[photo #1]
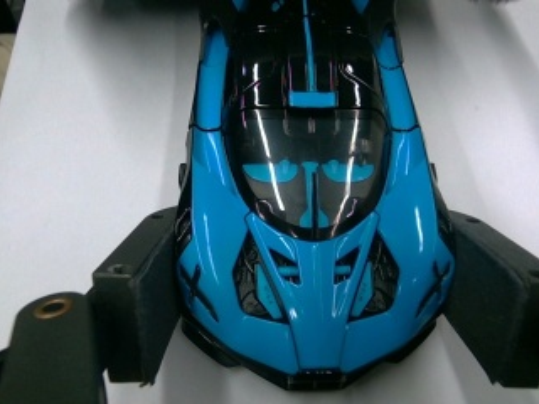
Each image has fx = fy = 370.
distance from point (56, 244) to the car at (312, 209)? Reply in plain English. Approximately 3.2 in.
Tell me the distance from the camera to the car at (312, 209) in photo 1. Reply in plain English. 3.0 in, roughly.
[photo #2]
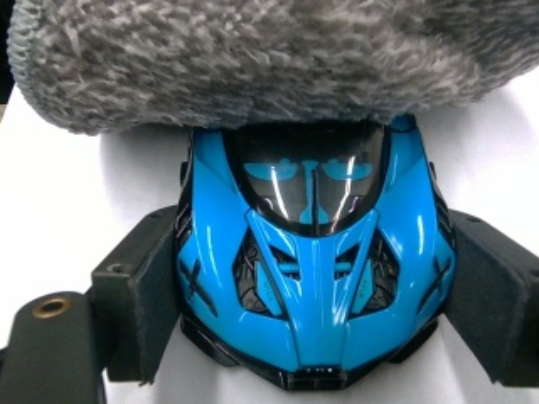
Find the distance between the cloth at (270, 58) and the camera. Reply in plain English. About 2.9 in from the camera.
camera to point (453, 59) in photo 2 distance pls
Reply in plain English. Depth: 3.1 in.
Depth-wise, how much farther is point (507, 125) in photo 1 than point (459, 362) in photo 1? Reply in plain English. Close to 1.3 in.
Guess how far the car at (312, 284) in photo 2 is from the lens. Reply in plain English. Approximately 2.8 in.
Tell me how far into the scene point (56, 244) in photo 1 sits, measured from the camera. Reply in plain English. Depth: 4.3 in.
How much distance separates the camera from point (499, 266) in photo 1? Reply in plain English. Depth: 2.6 in.
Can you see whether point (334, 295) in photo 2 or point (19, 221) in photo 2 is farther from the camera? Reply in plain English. It's point (19, 221) in photo 2.
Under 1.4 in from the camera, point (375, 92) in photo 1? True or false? false
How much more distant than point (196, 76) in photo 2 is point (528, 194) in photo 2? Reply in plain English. 1.6 in farther.
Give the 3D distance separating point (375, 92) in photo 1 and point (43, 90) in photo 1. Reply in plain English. 4.8 in
